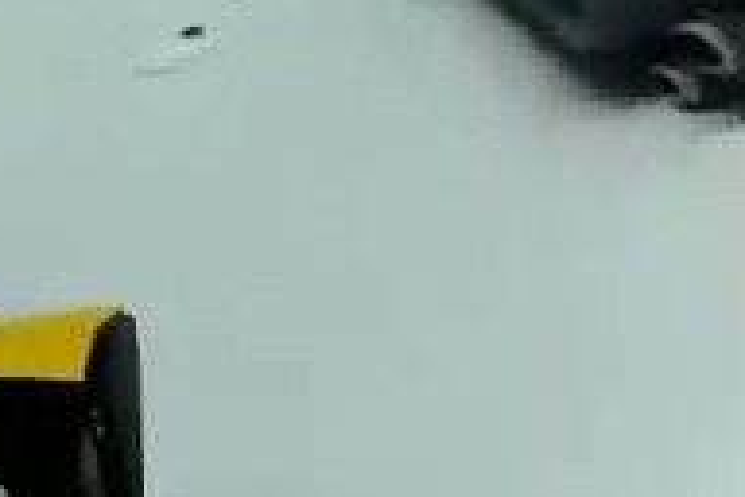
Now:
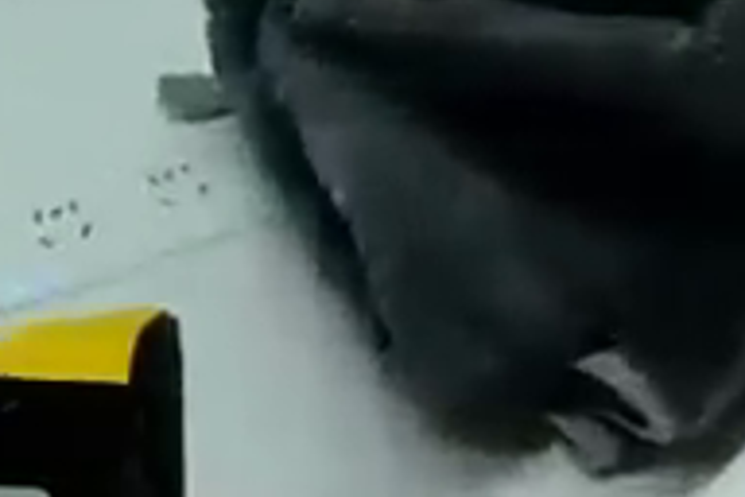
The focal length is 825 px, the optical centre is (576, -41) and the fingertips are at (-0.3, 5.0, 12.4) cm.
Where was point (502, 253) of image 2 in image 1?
out of view
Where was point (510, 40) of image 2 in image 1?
out of view
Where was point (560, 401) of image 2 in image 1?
[665, 58]
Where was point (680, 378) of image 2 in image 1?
[739, 33]
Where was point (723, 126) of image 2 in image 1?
out of view
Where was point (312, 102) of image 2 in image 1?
out of view
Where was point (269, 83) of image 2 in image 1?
out of view
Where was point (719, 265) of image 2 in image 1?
out of view
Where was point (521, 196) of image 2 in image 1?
out of view
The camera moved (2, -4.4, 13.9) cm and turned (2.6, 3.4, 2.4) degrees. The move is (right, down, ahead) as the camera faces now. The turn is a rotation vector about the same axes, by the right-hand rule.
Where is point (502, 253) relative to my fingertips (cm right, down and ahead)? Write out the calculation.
In image 1: out of view, so can't triangulate
Estimated depth: about 15.3 cm
Right of the camera: about -1.4 cm
Down from the camera: about 5.7 cm
Offset = (right, down, depth) - fingertips = (-1.4, 5.7, 15.3) - (-0.3, 5.0, 12.4) = (-1.1, 0.7, 2.9) cm
Is that point where the fingertips would close? no
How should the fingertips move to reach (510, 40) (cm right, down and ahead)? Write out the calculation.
In image 1: out of view, so can't triangulate
Estimated depth: about 16.9 cm
Right of the camera = (x - centre x) * depth / focal length = (510 - 576) * 16.9 / 825 = -1.4 cm
Down from the camera = (y - centre y) * depth / focal length = (40 - (-41)) * 16.9 / 825 = 1.7 cm
Offset = (right, down, depth) - fingertips = (-1.4, 1.7, 16.9) - (-0.3, 5.0, 12.4) = (-1.1, -3.3, 4.5) cm
Is that point where the fingertips would close? no
